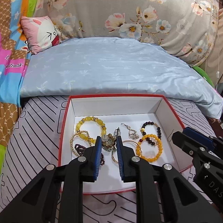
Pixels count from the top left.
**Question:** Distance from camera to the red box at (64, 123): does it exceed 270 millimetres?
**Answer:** No

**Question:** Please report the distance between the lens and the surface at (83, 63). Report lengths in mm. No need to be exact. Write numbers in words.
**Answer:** Three hundred ninety-five millimetres

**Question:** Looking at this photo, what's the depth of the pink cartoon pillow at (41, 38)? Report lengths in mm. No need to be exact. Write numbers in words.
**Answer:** Four hundred ninety millimetres

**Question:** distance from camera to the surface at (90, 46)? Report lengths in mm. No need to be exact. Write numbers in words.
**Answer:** Six hundred thirty-four millimetres

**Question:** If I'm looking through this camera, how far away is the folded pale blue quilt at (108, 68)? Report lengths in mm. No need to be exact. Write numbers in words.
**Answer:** Three hundred eighty millimetres

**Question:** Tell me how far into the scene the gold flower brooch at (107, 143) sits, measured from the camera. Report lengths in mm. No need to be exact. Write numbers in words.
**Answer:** One hundred twenty-nine millimetres

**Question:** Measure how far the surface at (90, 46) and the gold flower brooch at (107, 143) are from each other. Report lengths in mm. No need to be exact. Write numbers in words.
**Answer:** Seven hundred twenty-seven millimetres

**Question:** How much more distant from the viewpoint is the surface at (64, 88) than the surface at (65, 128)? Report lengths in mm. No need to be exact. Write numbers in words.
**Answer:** One hundred nine millimetres

